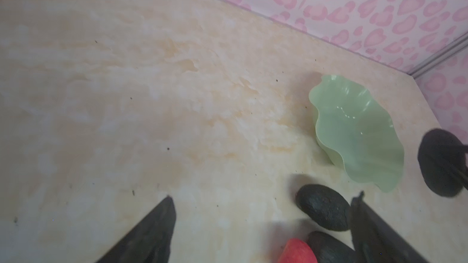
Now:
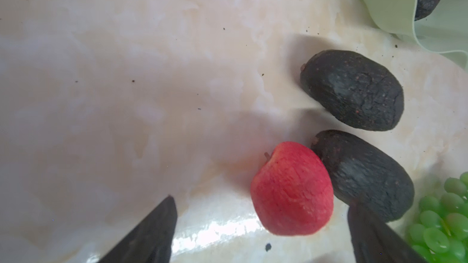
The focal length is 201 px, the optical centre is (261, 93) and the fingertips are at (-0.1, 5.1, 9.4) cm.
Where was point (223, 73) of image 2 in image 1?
[256, 199]
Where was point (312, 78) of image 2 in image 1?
[301, 200]
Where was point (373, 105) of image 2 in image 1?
[333, 214]
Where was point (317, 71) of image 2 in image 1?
[303, 196]
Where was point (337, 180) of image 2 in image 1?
[321, 261]
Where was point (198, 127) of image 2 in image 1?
[245, 230]
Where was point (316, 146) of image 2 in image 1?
[308, 240]
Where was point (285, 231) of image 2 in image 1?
out of view
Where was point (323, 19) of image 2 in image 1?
[304, 163]
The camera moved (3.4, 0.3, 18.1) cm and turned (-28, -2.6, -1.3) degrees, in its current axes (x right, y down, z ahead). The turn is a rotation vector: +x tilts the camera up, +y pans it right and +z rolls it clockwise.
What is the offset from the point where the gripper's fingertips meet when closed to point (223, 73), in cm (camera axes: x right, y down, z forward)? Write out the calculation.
In image 1: (256, 199)
Lens distortion: small
Without the rotation = (256, 199) rotated by (28, 2.6, 1.3) degrees = (264, 92)
Parallax in x = 264 - 223 = 41 px
Pixels from centre = 264 - 261 = 3 px
Depth = (focal length × move right - pixels from centre × move ahead) / parallax = (201 × 3.4 - 3 × 18.1) / 41 = (683.4 - 54.3) / 41 = 629.1 / 41 = 15.3 cm
Right of the camera ≈ -2.8 cm
Down from the camera ≈ -1.4 cm
Offset = (right, down, depth) - fingertips = (-2.8, -1.4, 15.3) - (-0.1, 5.1, 9.4) = (-2.7, -6.5, 5.9) cm
Between the fingers? no
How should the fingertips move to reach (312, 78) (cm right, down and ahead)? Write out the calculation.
In image 1: (301, 200)
Lens distortion: small, but non-square pixels can throw off triangulation
Depth ≈ 15.0 cm
Right of the camera = (x - centre x) × depth / focal length = (312 - 261) × 15.0 / 201 = 3.8 cm
Down from the camera = (y - centre y) × depth / focal length = (78 - 93) × 15.0 / 201 = -1.1 cm
Offset = (right, down, depth) - fingertips = (3.8, -1.1, 15.0) - (-0.1, 5.1, 9.4) = (3.9, -6.2, 5.6) cm
Between the fingers? no
